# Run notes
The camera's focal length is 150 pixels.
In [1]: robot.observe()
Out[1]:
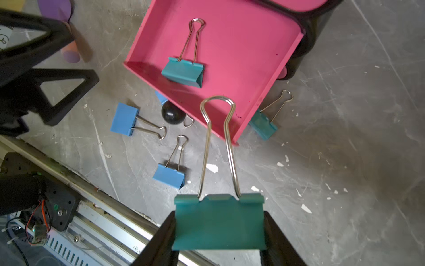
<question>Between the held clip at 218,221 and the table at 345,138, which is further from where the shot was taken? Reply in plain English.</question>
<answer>The more distant is the table.</answer>
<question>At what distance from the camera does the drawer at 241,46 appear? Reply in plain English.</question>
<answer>18.7 cm or so.</answer>
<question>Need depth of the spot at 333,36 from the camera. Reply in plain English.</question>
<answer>Approximately 23.9 cm.</answer>
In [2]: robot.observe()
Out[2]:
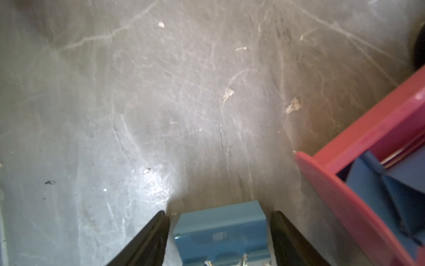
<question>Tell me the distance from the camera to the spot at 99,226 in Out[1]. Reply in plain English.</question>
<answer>I'd estimate 27.4 cm.</answer>
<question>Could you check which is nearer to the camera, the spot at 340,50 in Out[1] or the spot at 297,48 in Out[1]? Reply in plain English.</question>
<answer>The spot at 297,48 in Out[1] is in front.</answer>
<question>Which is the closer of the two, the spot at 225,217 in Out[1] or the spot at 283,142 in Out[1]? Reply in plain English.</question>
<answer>The spot at 225,217 in Out[1] is the nearer one.</answer>
